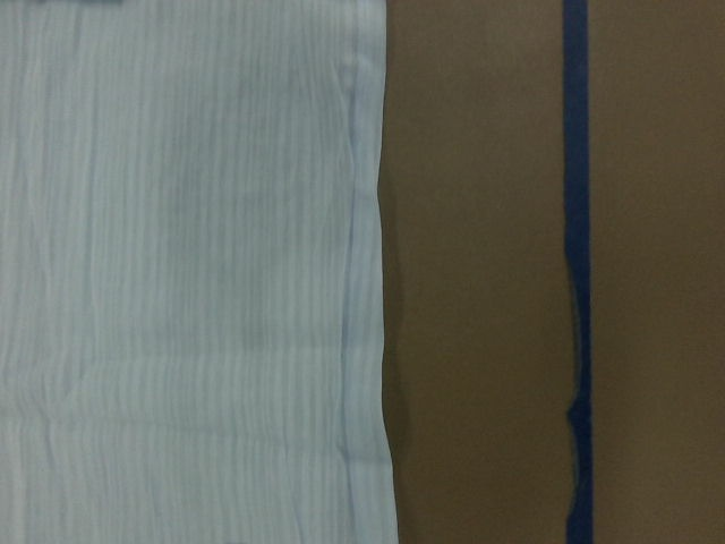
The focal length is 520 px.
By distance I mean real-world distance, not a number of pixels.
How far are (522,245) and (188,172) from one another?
124 mm

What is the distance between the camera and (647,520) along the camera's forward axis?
6.87 inches

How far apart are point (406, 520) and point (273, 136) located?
0.144m

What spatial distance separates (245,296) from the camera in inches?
7.44

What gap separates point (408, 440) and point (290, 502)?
0.047 m

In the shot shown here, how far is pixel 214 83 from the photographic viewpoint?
0.195 m

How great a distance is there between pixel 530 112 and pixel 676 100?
5.0 cm

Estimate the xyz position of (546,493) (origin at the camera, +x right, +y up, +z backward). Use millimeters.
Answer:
(62, -76, -178)

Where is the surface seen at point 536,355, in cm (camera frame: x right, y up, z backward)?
(5.9, -2.9, -18.0)

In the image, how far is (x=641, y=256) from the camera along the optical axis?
17.9cm

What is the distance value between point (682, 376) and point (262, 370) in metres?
0.144

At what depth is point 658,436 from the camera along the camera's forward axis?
0.175m

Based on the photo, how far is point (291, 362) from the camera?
18.6 cm

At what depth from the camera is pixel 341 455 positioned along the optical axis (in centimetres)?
18.4

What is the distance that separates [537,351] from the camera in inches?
7.10

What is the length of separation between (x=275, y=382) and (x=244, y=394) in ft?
0.041

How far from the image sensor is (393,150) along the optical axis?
0.617 ft

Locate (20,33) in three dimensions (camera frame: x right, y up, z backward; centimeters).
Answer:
(-13.5, 9.3, -20.4)
